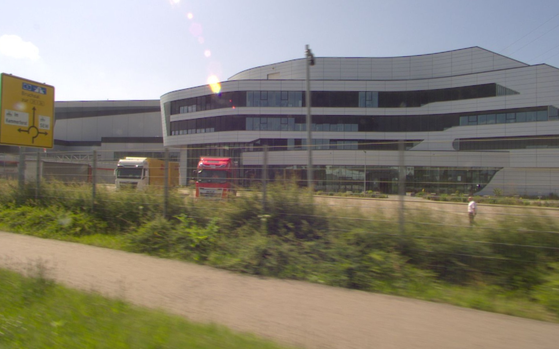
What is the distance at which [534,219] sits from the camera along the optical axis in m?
5.46

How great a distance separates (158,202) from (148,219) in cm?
47

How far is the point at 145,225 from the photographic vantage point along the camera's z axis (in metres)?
8.66

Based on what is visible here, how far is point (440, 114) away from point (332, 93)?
58.9 feet

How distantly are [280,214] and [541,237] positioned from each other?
13.0 ft

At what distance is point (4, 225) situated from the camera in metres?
9.75

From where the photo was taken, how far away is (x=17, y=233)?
888 cm

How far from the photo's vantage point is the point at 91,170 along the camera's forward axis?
382 inches

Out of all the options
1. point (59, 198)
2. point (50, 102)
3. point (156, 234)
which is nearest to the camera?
point (156, 234)

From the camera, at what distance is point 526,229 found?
19.0 feet

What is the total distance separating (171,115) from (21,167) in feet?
225

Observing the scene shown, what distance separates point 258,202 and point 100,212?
4520 millimetres

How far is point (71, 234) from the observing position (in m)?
8.47

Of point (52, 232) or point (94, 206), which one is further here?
point (94, 206)

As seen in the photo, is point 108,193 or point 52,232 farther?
point 108,193

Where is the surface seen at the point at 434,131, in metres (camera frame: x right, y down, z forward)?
(25.67, -6.94, 65.34)

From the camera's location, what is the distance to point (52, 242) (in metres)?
7.96

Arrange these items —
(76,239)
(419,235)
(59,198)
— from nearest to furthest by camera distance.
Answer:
(419,235), (76,239), (59,198)

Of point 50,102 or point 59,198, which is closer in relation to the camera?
point 59,198

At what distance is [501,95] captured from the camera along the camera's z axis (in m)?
60.1

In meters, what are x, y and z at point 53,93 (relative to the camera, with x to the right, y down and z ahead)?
(-8.54, -2.95, 14.03)

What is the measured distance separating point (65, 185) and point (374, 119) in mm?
61036

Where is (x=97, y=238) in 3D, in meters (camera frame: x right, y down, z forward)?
(-3.98, 1.35, 8.25)
